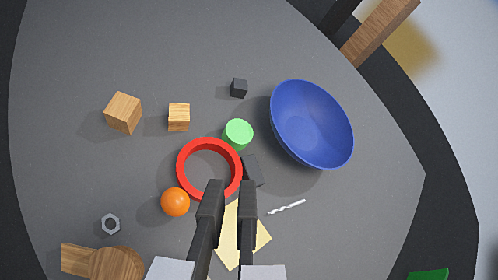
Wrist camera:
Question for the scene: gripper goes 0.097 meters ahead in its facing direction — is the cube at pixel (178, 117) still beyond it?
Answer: yes
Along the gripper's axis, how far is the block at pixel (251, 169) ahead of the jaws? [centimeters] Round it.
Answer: Still 17 centimeters.
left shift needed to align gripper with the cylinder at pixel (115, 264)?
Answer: yes
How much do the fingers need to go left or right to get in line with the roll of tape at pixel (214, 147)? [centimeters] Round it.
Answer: Probably 4 centimeters to the left.
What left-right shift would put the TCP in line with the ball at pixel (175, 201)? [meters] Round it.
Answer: 0.08 meters to the left, roughly.
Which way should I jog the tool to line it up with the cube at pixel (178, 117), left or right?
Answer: For the cube at pixel (178, 117), it's left.
